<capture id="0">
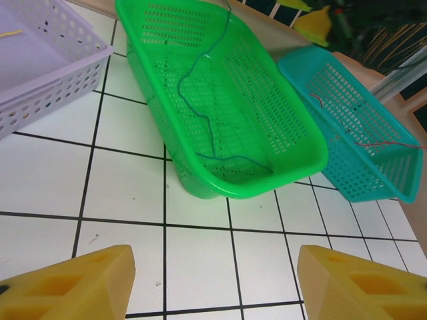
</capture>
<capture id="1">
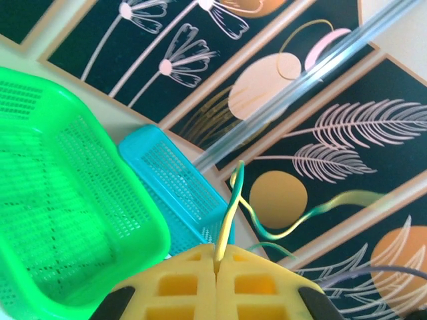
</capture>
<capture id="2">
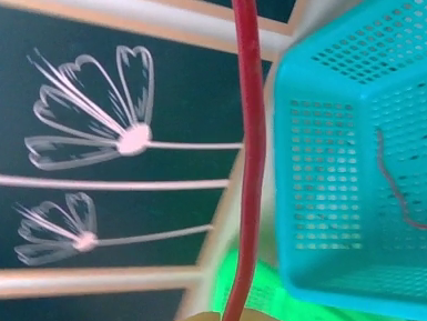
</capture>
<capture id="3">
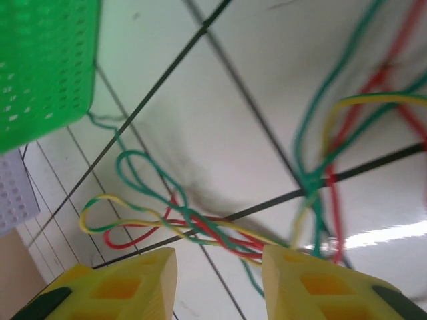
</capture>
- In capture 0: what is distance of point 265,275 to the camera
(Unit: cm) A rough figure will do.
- 37 cm.
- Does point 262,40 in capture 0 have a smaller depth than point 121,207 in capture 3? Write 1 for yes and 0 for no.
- 0
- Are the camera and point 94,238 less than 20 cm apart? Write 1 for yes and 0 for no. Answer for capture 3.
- 0
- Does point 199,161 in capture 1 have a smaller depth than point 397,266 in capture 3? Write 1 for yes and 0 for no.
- 0
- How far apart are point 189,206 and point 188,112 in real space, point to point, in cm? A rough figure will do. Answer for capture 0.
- 17 cm.
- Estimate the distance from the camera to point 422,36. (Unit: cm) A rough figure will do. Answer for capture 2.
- 40 cm.
